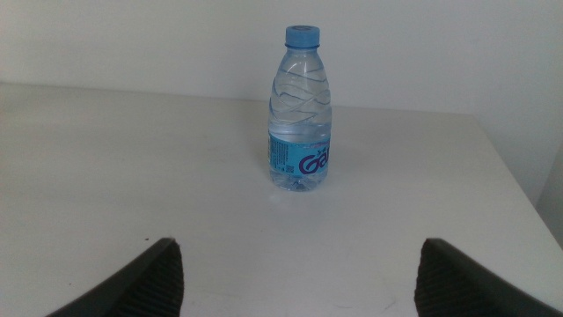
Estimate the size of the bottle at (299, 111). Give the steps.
True size ≈ 16.5 cm
Edges: (299, 25), (299, 190)
Size in pixels = 190 − 25 = 165 px
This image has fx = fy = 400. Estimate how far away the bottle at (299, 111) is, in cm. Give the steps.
Distance from the camera = focal length × true size ÷ size in pixels = 400 × 16.5 ÷ 165 = 40.0 cm
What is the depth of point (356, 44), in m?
0.587
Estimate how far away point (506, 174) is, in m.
0.467
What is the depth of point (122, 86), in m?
0.671
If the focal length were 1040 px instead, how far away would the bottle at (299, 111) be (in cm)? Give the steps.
Distance from the camera = focal length × true size ÷ size in pixels = 1040 × 16.5 ÷ 165 = 104.0 cm
